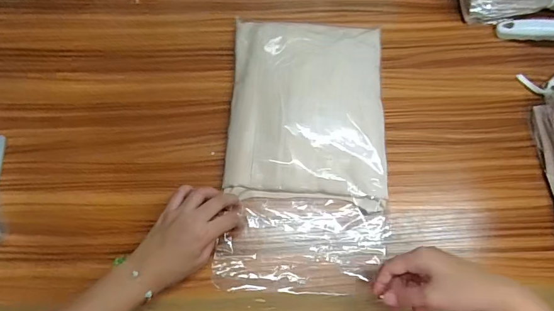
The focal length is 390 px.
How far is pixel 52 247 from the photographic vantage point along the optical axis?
0.505m

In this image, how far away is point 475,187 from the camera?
53.1 centimetres

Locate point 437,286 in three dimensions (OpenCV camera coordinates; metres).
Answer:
(0.153, 0.125, 0.368)

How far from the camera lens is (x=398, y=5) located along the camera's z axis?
636 millimetres

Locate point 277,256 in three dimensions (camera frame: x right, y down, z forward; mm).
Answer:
(0, 127, 493)

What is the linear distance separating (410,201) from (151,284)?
0.333 m

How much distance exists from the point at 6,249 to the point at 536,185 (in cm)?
69.1

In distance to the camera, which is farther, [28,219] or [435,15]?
[435,15]

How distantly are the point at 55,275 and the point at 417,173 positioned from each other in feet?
1.609

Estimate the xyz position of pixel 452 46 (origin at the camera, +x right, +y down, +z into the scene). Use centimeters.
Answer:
(26.7, -16.6, 59.0)

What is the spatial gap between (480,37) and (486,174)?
0.216 metres

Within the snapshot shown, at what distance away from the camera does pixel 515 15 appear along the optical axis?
1.924ft

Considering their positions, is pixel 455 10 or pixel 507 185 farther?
pixel 455 10

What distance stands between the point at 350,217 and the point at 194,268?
8.02 inches

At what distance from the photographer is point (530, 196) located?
0.523 meters

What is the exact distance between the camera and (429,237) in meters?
0.502

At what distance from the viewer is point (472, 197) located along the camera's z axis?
526 millimetres

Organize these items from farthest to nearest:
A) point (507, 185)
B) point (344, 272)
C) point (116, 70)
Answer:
1. point (116, 70)
2. point (507, 185)
3. point (344, 272)

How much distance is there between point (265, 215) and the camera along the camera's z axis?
19.97 inches

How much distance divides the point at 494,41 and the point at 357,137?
0.279 m

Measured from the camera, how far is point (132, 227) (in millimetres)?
531

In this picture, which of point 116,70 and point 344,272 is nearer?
point 344,272

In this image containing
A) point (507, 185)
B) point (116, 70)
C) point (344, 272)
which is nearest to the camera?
point (344, 272)
